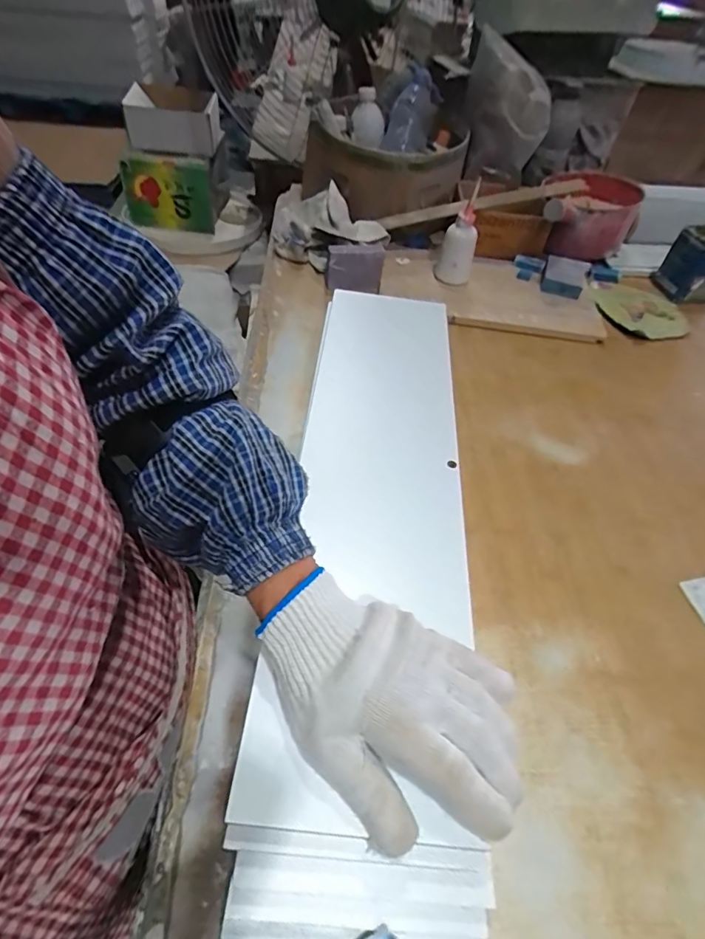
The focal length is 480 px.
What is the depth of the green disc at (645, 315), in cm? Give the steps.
Endpoints: (593, 300), (689, 326)
Actual size ≈ 18.4 cm
Size in pixels = √((689 − 593)² + (326 − 300)²) = 99 px
Distance from the camera = focal length × actual size / size in pixels = 480 × 18.4 / 99 = 89.2 cm
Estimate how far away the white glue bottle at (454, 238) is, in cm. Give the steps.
Endpoints: (478, 177), (456, 286)
Actual size ≈ 20.0 cm
Size in pixels = √((478 − 456)² + (286 − 177)²) = 111 px
Distance from the camera = focal length × actual size / size in pixels = 480 × 20.0 / 111 = 86.5 cm
